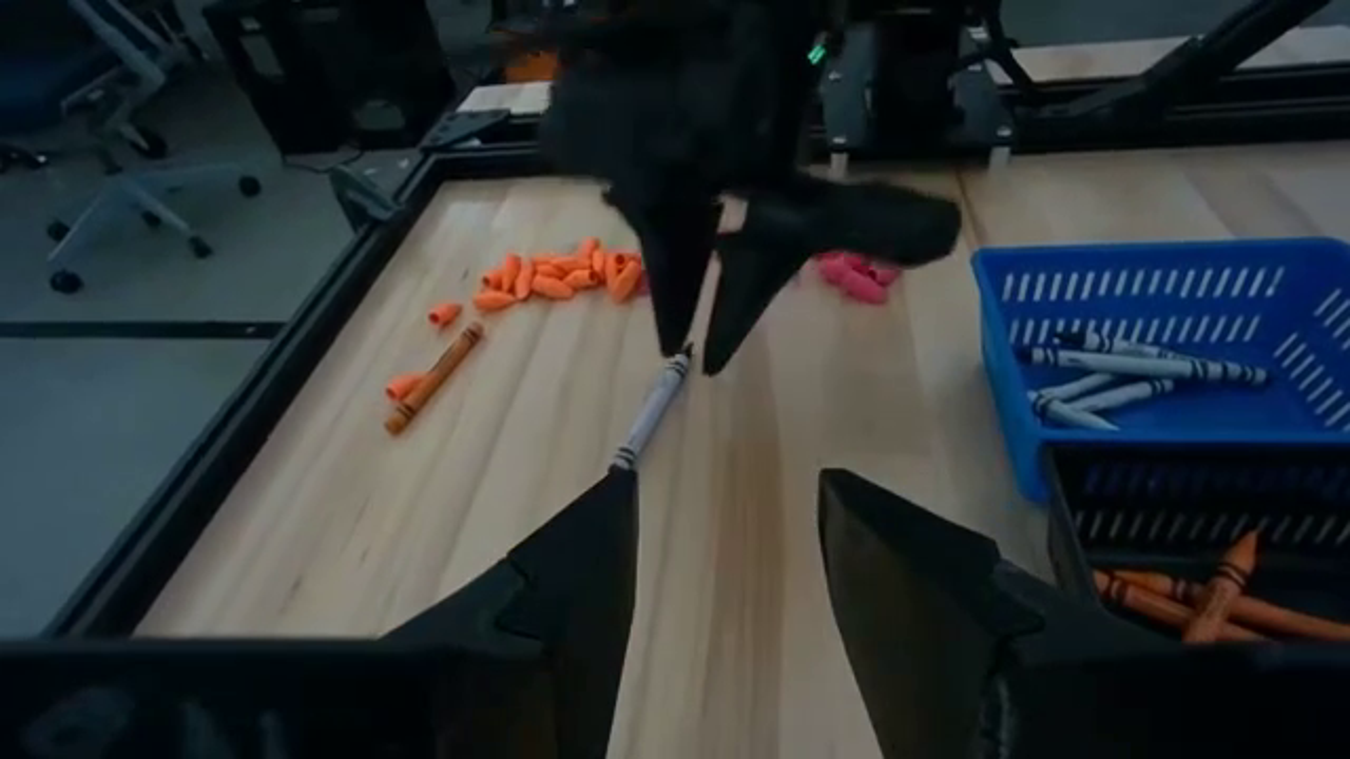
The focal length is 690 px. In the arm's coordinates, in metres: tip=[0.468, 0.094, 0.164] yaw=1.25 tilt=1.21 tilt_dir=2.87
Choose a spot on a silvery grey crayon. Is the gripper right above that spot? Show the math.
Silvery grey crayon: at (635, 435)
Going straight down, the gripper lands: below the image
Error right in the image ≈ -0.051 m
Error up in the image ≈ 0.163 m
Image right, in the arm's axes = (cos(yaw), sin(yaw)) = (cos(1.25), sin(1.25)) = (0.315, 0.949)
Image up, in the arm's axes = (-sin(yaw), cos(yaw)) = (-0.949, 0.315)
Move = error right * image right + error up * image up = -0.051 * (0.315, 0.949) + 0.163 * (-0.949, 0.315) = (-0.171, 0.003) m
Target = tip + move = (0.468, 0.094) + (-0.171, 0.003) = (0.297, 0.097) m
Distance to move = sqrt((-0.171)^2 + 0.003^2) = 0.171 m
Lined up (within 0.02 m)? 0.171 >= 0.02, so no
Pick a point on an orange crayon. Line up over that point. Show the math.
Orange crayon: at (410, 407)
Going straight down, the gripper lands: below the image
Error right in the image ≈ -0.172 m
Error up in the image ≈ 0.194 m
Image right, in the arm's axes = (cos(yaw), sin(yaw)) = (cos(1.25), sin(1.25)) = (0.315, 0.949)
Image up, in the arm's axes = (-sin(yaw), cos(yaw)) = (-0.949, 0.315)
Move = error right * image right + error up * image up = -0.172 * (0.315, 0.949) + 0.194 * (-0.949, 0.315) = (-0.238, -0.102) m
Target = tip + move = (0.468, 0.094) + (-0.238, -0.102) = (0.230, -0.008) m
Distance to move = sqrt((-0.238)^2 + (-0.102)^2) = 0.259 m
Lined up to begin with (within 0.02 m)? 0.259 >= 0.02, so no
